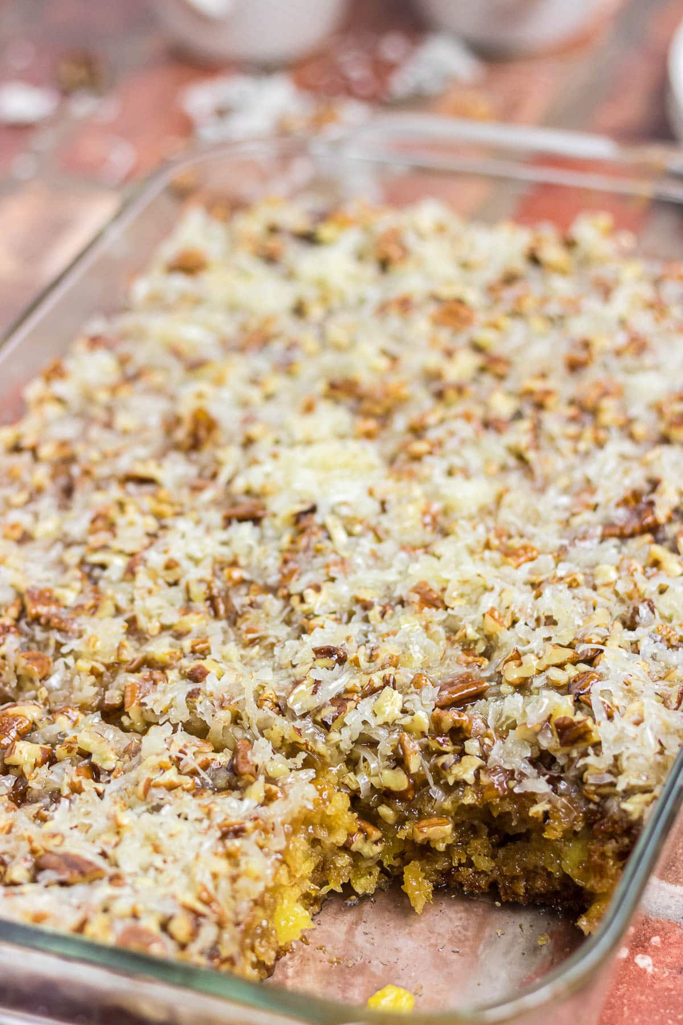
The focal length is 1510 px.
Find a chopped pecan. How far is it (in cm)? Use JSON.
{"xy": [69, 867], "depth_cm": 32.0}
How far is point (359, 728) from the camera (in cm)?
34.0
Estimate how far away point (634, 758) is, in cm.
32.8
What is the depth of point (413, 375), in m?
0.420
